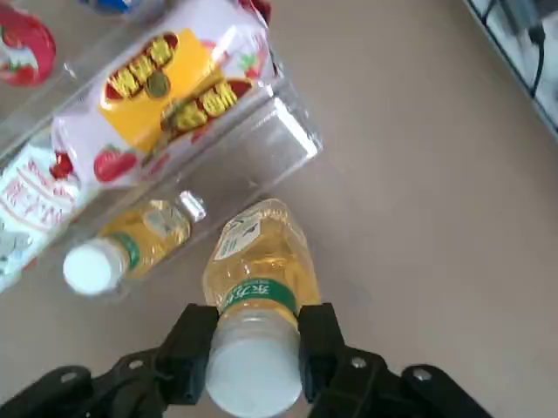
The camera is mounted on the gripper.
Input: Estimate the distance between the camera and the point at column 198, row 64. No need to be exact.
Output: 0.22 m
Input: Which one is more in the foreground, the point at column 519, row 351 or the point at column 282, row 382?
Output: the point at column 282, row 382
Input: For this image, determine the depth of the point at column 539, row 64. No need to be exact.
Output: 0.38 m
Input: Looking at this photo, what's the depth of the point at column 291, row 36? No need to be exact.
Output: 0.38 m
